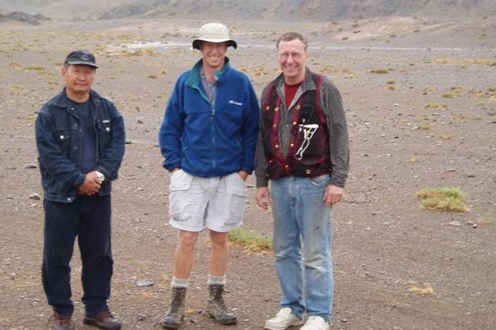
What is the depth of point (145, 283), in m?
6.363
